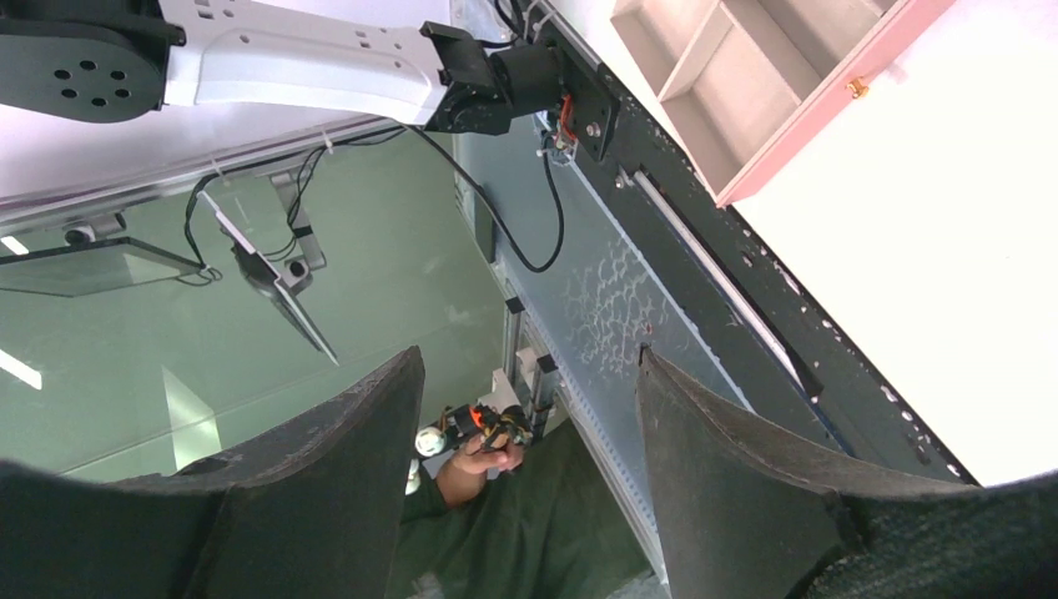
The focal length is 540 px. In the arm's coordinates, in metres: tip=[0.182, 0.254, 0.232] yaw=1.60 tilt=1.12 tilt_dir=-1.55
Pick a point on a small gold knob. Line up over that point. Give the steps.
Small gold knob: at (857, 87)
Where the gripper would land: (1036, 152)
Offset right in the picture ~ -0.071 m
Offset up in the picture ~ -0.004 m
Picture right, in the arm's axes = (cos(yaw), sin(yaw)) = (cos(1.60), sin(1.60)) = (-0.029, 1.000)
Picture up, in the arm's axes = (-sin(yaw), cos(yaw)) = (-1.000, -0.029)
Move = offset right * picture right + offset up * picture up = -0.071 * (-0.029, 1.000) + (-0.004) * (-1.000, -0.029) = (0.006, -0.071) m
New position = tip + move = (0.182, 0.254) + (0.006, -0.071) = (0.188, 0.183) m
Length of the move = sqrt(0.006**2 + (-0.071)**2) = 0.071 m
Lined up before the move (within 0.02 m)? 0.071 >= 0.02, so no
